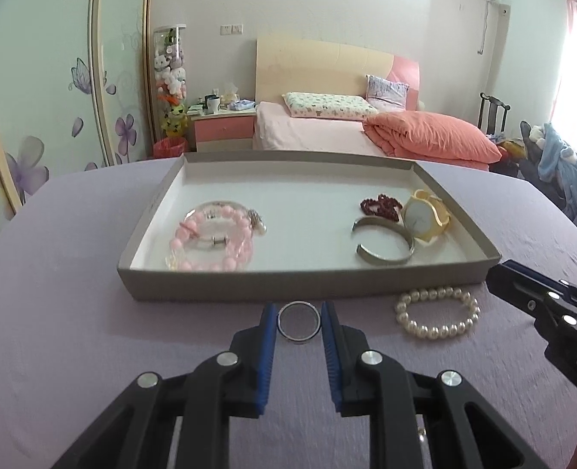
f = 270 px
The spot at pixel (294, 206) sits 29 cm from the camera.
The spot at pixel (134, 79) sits 140 cm from the camera.
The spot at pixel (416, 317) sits 18 cm from the camera.
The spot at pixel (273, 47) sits 168 cm from the camera.
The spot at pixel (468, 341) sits 16 cm from the camera.
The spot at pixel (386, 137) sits 132 cm from the camera.
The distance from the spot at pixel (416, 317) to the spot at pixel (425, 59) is 274 cm.
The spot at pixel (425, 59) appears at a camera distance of 188 cm.
